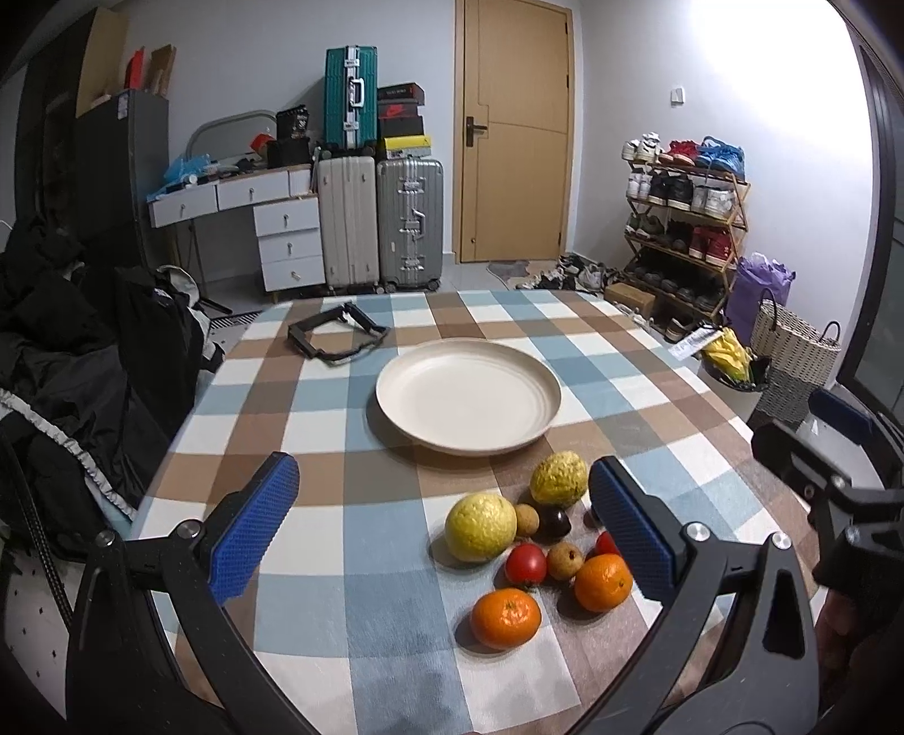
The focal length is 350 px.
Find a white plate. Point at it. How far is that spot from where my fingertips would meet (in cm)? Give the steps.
Where the fingertips would meet: pixel (442, 445), depth ≈ 13.1 cm
White plate: pixel (463, 396), depth ≈ 38.3 cm
Forward = object depth − fingertip depth = 38.3 − 13.1 = 25.2 cm
Right of the fingertips ≈ 2.2 cm
Down from the fingertips ≈ 1.2 cm
Distance = √(forward² + right² + down²) = √(25.2² + 2.2² + 1.2²) = 25.3 cm
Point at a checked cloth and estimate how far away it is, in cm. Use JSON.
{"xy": [353, 611], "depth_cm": 17.7}
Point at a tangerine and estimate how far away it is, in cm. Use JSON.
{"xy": [507, 618], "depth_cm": 15.0}
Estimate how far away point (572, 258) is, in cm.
231.2
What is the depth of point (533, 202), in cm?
234.6
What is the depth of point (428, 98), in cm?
178.9
